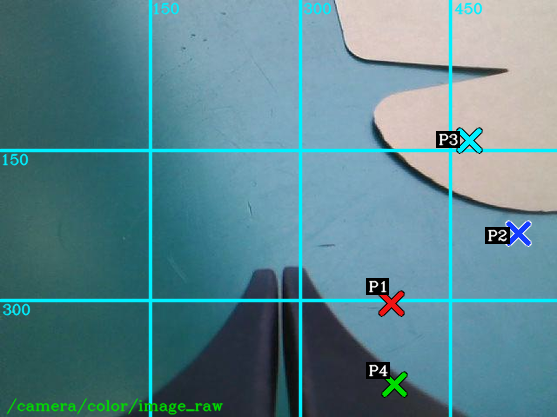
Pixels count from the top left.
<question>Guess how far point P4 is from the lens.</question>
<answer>~6.6cm</answer>
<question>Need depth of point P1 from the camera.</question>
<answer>~23.8cm</answer>
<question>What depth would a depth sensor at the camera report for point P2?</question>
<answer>~24.8cm</answer>
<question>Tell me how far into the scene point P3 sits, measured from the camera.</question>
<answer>~27.4cm</answer>
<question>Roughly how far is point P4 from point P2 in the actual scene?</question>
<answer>~21.9cm</answer>
